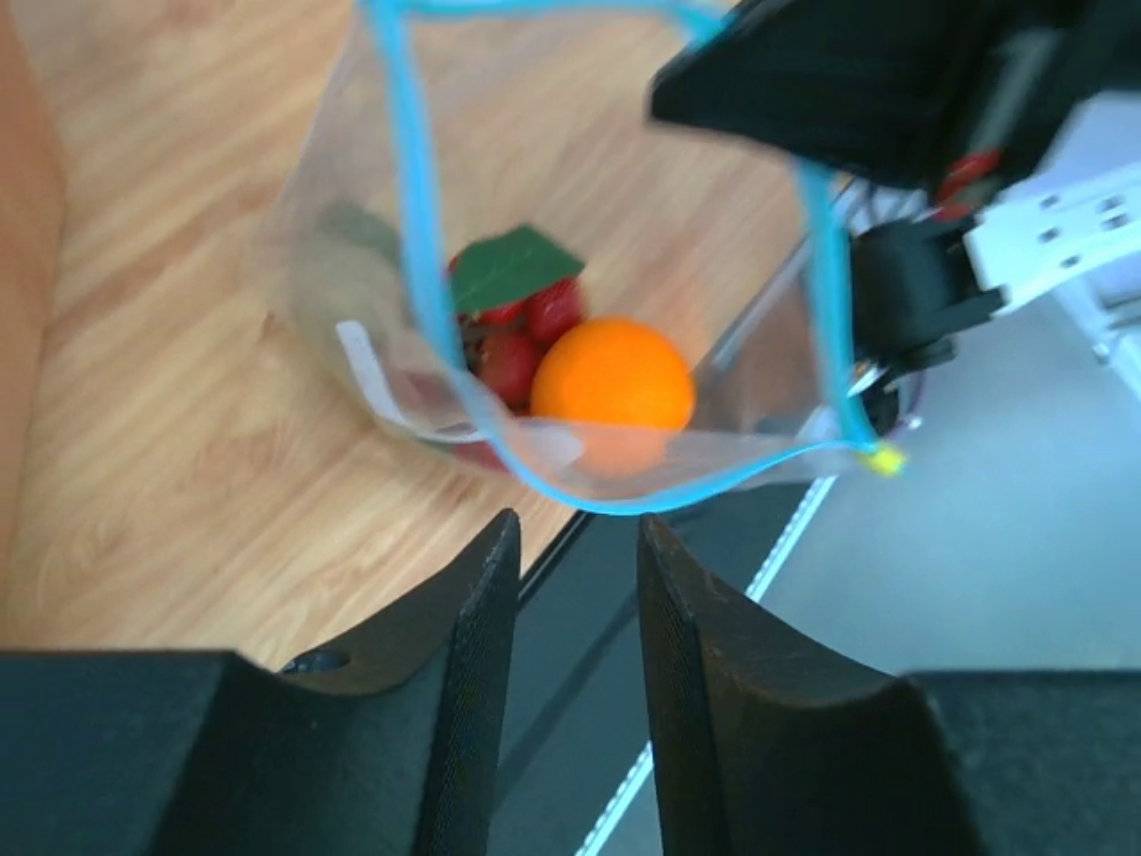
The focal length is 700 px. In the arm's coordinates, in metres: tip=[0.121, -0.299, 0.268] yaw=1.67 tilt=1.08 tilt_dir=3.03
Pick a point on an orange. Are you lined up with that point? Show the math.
Orange: pixel (612, 373)
Spot straight below the gripper: (407, 544)
Error right in the picture ≈ 0.066 m
Error up in the picture ≈ 0.073 m
Picture right, in the arm's axes = (cos(yaw), sin(yaw)) = (cos(1.67), sin(1.67)) = (-0.099, 0.995)
Picture up, in the arm's axes = (-sin(yaw), cos(yaw)) = (-0.995, -0.099)
Move = error right · picture right + error up · picture up = 0.066 · (-0.099, 0.995) + 0.073 · (-0.995, -0.099) = (-0.079, 0.058) m
Goal = tip + move = (0.121, -0.299) + (-0.079, 0.058) = (0.042, -0.241) m
Distance to move = √((-0.079)² + 0.058²) = 0.098 m
Lined up (within 0.02 m)? 0.098 ≥ 0.02, so no
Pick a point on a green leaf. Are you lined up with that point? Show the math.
Green leaf: pixel (505, 268)
Spot straight below the gripper: (407, 544)
Error right in the picture ≈ 0.020 m
Error up in the picture ≈ 0.120 m
Picture right, in the arm's axes = (cos(yaw), sin(yaw)) = (cos(1.67), sin(1.67)) = (-0.099, 0.995)
Picture up, in the arm's axes = (-sin(yaw), cos(yaw)) = (-0.995, -0.099)
Move = error right · picture right + error up · picture up = 0.020 · (-0.099, 0.995) + 0.120 · (-0.995, -0.099) = (-0.121, 0.008) m
Goal = tip + move = (0.121, -0.299) + (-0.121, 0.008) = (0.000, -0.291) m
Distance to move = √((-0.121)² + 0.008²) = 0.121 m
Lined up (within 0.02 m)? 0.121 ≥ 0.02, so no
